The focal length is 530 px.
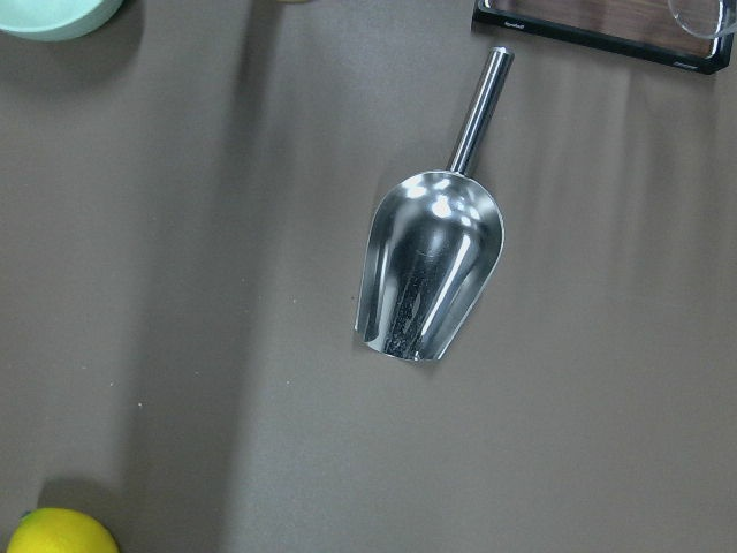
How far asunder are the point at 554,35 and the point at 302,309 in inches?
11.83

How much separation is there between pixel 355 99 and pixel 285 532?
345 mm

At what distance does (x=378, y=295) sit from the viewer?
0.408 meters

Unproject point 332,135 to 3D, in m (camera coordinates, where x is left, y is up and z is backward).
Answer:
(0.030, 0.111, -0.423)

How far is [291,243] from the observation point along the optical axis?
1.374ft

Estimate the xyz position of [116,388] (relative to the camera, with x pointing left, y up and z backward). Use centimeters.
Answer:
(19.4, -8.7, -40.8)

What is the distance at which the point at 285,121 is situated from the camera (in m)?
0.420

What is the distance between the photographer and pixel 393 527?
1.378 feet

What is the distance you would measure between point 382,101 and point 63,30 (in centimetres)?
23.1

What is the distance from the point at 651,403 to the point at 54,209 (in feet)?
1.633

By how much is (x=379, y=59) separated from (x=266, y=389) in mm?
277

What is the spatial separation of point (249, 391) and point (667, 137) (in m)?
0.398

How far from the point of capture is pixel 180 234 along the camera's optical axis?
41.3 cm

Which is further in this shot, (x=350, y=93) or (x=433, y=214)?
(x=350, y=93)

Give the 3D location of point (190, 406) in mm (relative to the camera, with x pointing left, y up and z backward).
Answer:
(138, -101, -411)

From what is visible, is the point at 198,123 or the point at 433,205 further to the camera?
the point at 198,123

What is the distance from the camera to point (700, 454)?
1.437 feet

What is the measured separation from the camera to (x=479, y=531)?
16.72 inches

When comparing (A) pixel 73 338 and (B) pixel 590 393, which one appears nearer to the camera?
(A) pixel 73 338

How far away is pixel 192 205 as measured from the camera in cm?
41.4

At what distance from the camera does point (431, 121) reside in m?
0.428
